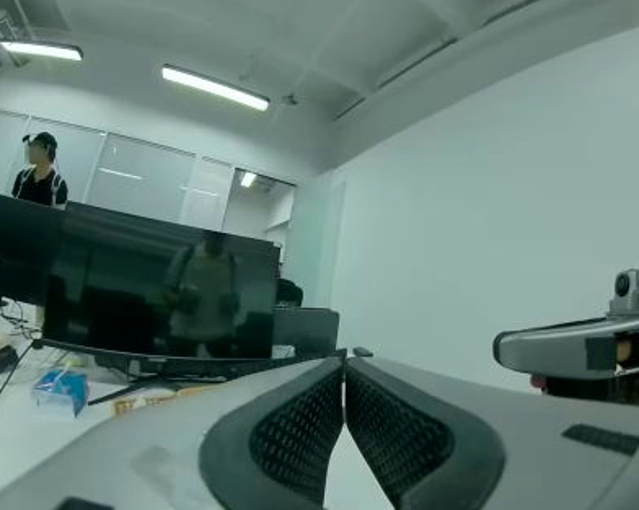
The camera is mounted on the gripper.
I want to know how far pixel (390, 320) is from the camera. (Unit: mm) about 1813mm
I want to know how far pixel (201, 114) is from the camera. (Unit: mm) about 2767mm
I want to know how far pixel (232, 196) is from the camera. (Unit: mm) about 3256mm
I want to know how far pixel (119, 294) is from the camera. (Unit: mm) about 525mm
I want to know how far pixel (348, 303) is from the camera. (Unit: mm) about 2294mm
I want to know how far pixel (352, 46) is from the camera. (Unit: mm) about 2193mm
